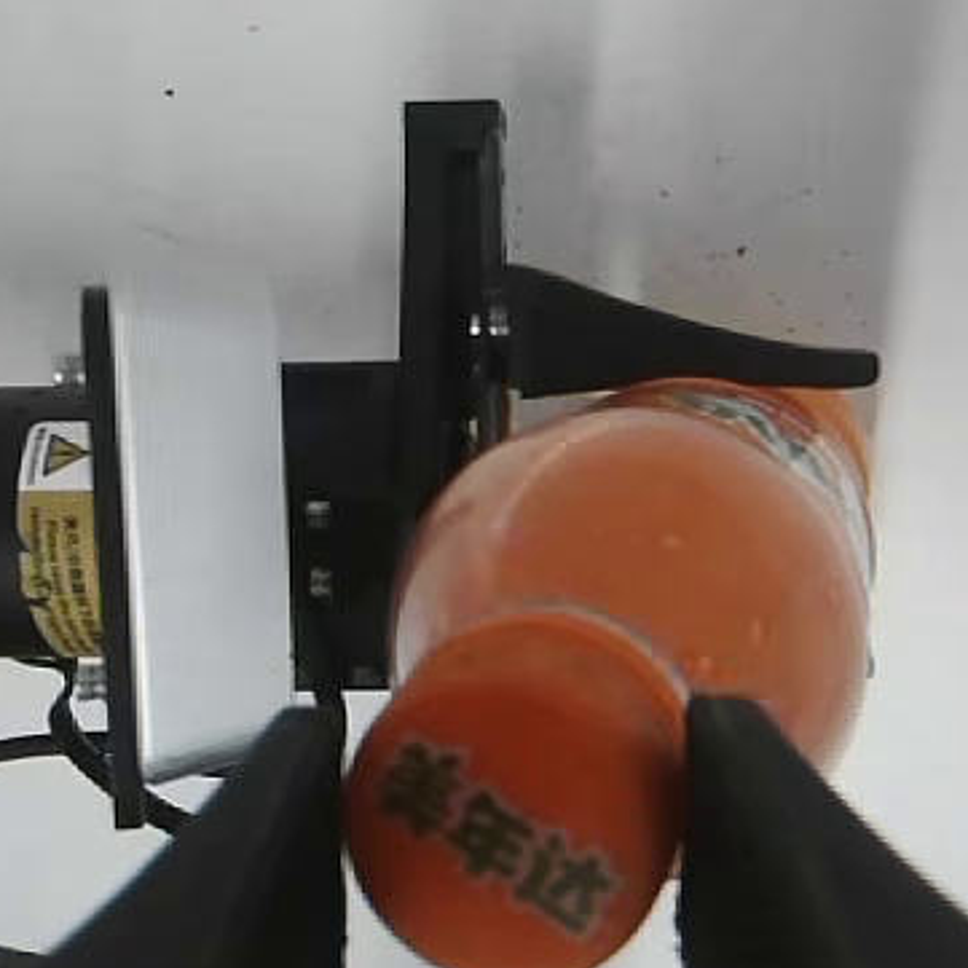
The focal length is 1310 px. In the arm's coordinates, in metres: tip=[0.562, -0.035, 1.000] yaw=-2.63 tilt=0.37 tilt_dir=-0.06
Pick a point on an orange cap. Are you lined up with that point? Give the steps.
Orange cap: at (513, 797)
Spot straight below the gripper: (517, 796)
Gap right in the picture ≈ 0.005 m
Gap up in the picture ≈ 0.006 m
Picture right, in the arm's axes = (cos(yaw), sin(yaw)) = (cos(-2.63), sin(-2.63)) = (-0.872, -0.490)
Picture up, in the arm's axes = (-sin(yaw), cos(yaw)) = (0.490, -0.872)
Move = gap right * picture right + gap up * picture up = 0.005 * (-0.872, -0.490) + 0.006 * (0.490, -0.872) = (-0.001, -0.008) m
Goal = tip + move = (0.562, -0.035) + (-0.001, -0.008) = (0.561, -0.043) m
Distance to move = sqrt((-0.001)^2 + (-0.008)^2) = 0.008 m
Lined up (within 0.02 m)? 0.008 < 0.02, so yes
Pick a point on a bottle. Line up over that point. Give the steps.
Bottle: at (663, 545)
Spot straight below the gripper: (517, 796)
Gap right in the picture ≈ 0.009 m
Gap up in the picture ≈ 0.019 m
Picture right, in the arm's axes = (cos(yaw), sin(yaw)) = (cos(-2.63), sin(-2.63)) = (-0.872, -0.490)
Picture up, in the arm's axes = (-sin(yaw), cos(yaw)) = (0.490, -0.872)
Move = gap right * picture right + gap up * picture up = 0.009 * (-0.872, -0.490) + 0.019 * (0.490, -0.872) = (0.001, -0.021) m
Goal = tip + move = (0.562, -0.035) + (0.001, -0.021) = (0.563, -0.056) m
Distance to move = sqrt(0.001^2 + (-0.021)^2) = 0.021 m
Lined up before the move (within 0.02 m)? 0.021 >= 0.02, so no
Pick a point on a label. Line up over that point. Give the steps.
Label: at (54, 478)
Spot straight below the gripper: (517, 796)
Gap right in the picture ≈ -0.108 m
Gap up in the picture ≈ 0.007 m
Picture right, in the arm's axes = (cos(yaw), sin(yaw)) = (cos(-2.63), sin(-2.63)) = (-0.872, -0.490)
Picture up, in the arm's axes = (-sin(yaw), cos(yaw)) = (0.490, -0.872)
Move = gap right * picture right + gap up * picture up = -0.108 * (-0.872, -0.490) + 0.007 * (0.490, -0.872) = (0.098, 0.047) m
Goal = tip + move = (0.562, -0.035) + (0.098, 0.047) = (0.660, 0.012) m
Distance to move = sqrt(0.098^2 + 0.047^2) = 0.109 m
Lined up before the move (within 0.02 m)? 0.109 >= 0.02, so no
